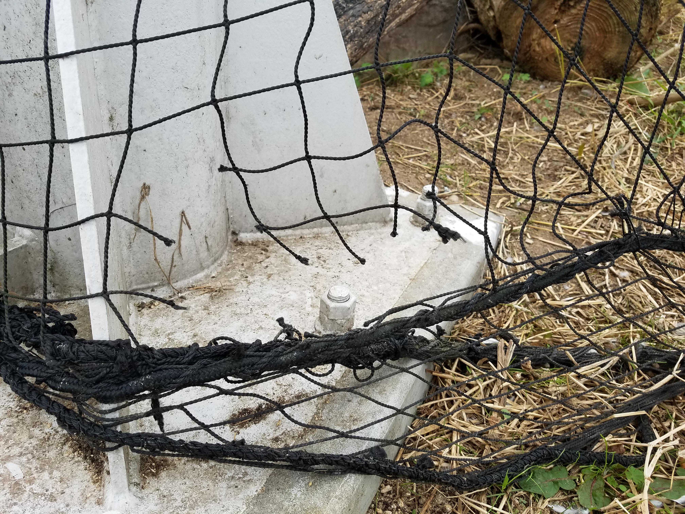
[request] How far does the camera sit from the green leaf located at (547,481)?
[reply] Estimated at 96.9 cm.
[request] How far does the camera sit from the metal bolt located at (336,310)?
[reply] Estimated at 95.1 cm.
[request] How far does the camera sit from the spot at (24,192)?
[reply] Estimated at 92.1 cm.
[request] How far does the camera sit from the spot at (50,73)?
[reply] Estimated at 86.0 cm.
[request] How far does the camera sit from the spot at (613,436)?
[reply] Estimated at 101.6 cm.
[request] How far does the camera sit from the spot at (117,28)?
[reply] Estimated at 86.2 cm.
